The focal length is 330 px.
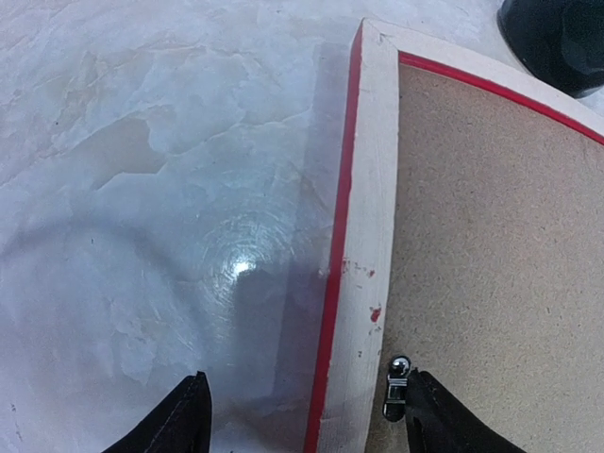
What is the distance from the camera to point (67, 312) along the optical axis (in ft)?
0.332

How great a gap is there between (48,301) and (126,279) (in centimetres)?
3.8

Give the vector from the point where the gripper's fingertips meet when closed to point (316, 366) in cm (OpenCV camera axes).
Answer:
(0.3, -0.4, 1.2)

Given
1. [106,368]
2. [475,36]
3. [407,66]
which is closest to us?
[106,368]

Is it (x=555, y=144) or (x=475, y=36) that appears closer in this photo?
(x=555, y=144)

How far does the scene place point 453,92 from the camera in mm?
125

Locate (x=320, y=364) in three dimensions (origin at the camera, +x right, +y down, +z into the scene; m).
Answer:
(0.006, 0.044, 0.101)

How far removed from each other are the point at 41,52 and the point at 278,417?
0.205 m

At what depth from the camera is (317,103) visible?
128 mm

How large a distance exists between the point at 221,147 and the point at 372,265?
0.069 meters

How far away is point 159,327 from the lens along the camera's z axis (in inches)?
4.13

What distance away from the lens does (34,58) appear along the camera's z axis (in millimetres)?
119

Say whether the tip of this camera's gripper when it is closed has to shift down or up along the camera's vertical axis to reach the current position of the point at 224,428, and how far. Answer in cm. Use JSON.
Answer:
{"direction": "down", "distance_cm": 2.0}

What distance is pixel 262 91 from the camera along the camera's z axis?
0.127m

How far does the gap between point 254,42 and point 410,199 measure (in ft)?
0.311

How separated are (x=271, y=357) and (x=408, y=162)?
3.29 inches

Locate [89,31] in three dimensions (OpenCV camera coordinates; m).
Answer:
(-0.108, -0.099, 0.125)

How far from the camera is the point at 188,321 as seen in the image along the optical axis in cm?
10.7

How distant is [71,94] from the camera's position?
4.62 inches

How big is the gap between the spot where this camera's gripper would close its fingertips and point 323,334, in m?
0.020

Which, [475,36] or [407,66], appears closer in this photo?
[407,66]

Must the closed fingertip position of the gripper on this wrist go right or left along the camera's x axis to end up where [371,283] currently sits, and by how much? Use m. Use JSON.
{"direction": "right", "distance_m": 0.019}

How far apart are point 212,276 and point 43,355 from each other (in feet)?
0.260

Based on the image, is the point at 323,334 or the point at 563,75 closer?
the point at 323,334

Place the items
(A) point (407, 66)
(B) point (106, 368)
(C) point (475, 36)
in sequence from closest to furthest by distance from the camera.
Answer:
(B) point (106, 368) < (A) point (407, 66) < (C) point (475, 36)

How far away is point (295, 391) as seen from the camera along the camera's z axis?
106 millimetres

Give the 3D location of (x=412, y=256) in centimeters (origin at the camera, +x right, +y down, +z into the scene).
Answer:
(3.7, 1.0, 10.9)
